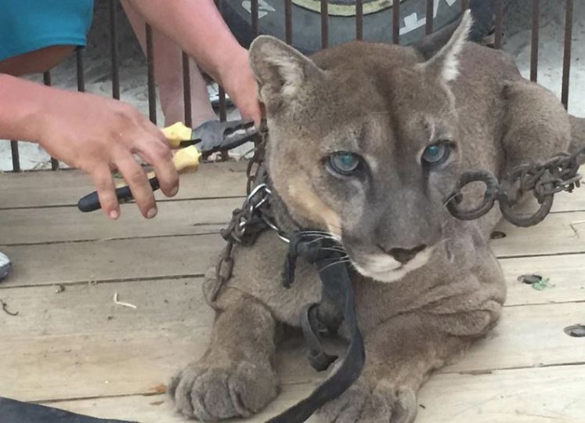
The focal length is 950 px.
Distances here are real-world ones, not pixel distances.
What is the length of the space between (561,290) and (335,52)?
2.74 ft

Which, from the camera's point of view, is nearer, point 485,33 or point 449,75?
point 449,75

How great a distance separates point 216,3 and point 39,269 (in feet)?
4.25

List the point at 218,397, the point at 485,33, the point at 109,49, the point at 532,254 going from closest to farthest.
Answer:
the point at 218,397 < the point at 532,254 < the point at 485,33 < the point at 109,49

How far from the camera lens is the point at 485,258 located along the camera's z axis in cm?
215

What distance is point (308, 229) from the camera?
1956mm

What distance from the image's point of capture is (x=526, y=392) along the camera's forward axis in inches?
74.3

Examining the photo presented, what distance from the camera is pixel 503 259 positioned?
2.51 metres

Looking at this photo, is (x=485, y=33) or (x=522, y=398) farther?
(x=485, y=33)

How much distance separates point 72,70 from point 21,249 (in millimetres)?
2322

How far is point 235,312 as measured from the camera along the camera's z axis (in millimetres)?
2008

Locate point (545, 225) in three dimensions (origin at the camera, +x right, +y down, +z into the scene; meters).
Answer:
(0.73, 0.04, 2.72)

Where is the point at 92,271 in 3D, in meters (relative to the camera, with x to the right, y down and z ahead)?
(-0.52, 0.16, 2.48)

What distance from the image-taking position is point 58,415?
1.78m

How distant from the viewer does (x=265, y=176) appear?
2102 millimetres

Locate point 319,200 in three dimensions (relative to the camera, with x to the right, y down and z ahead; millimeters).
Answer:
(52, -22, 1852)

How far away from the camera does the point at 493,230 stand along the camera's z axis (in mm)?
2678

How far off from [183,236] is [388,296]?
2.88 feet

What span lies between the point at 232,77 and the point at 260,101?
187mm

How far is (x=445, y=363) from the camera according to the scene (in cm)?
197

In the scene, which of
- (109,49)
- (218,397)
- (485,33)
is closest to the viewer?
(218,397)

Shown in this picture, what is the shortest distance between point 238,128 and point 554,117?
3.57 ft

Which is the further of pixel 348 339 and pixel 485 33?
pixel 485 33
